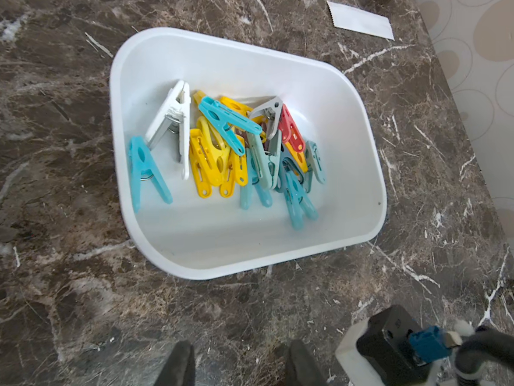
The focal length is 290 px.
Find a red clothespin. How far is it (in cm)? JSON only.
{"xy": [291, 135], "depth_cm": 31.1}
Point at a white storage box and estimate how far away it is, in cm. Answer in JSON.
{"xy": [200, 237], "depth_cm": 24.8}
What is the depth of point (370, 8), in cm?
49.3
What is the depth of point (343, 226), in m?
0.300
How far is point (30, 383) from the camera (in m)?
0.177
